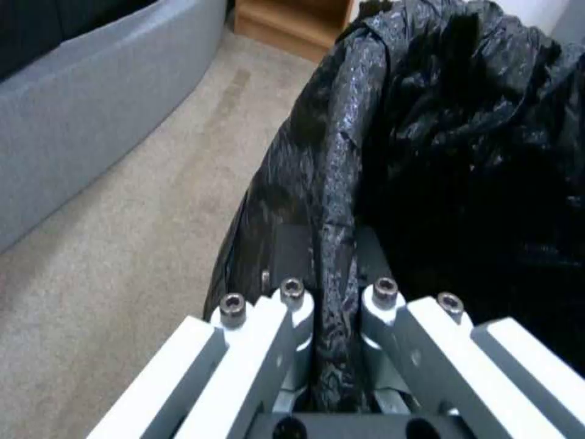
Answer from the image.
Q1. What's the depth of pixel (x=242, y=135) in this frame?
(a) 38.0 cm (b) 74.8 cm (c) 147.3 cm (d) 19.3 cm
A1. b

Q2. What is the depth value of pixel (x=195, y=272)?
(a) 50.6 cm (b) 71.0 cm
A2. a

Q3. What distance is there between pixel (x=563, y=344) and pixel (x=318, y=43)?
(a) 100.9 cm (b) 173.1 cm
A3. a

Q4. How much distance separates the camera from pixel (x=246, y=252)?
(a) 43.7 cm (b) 13.8 cm (c) 24.5 cm
A4. b

Q5. Along the viewing direction, how far away is pixel (x=563, y=344)?
(a) 20.9 cm (b) 30.8 cm (c) 14.2 cm (d) 9.6 cm
A5. a

Q6. Which lies at a shorter distance from the camera: pixel (x=194, y=79) or pixel (x=562, y=92)?
(a) pixel (x=194, y=79) (b) pixel (x=562, y=92)
A6. b

Q7. How far is pixel (x=318, y=43) from where the picture was taken?
(a) 208.5 cm (b) 105.9 cm (c) 53.8 cm (d) 27.3 cm
A7. b

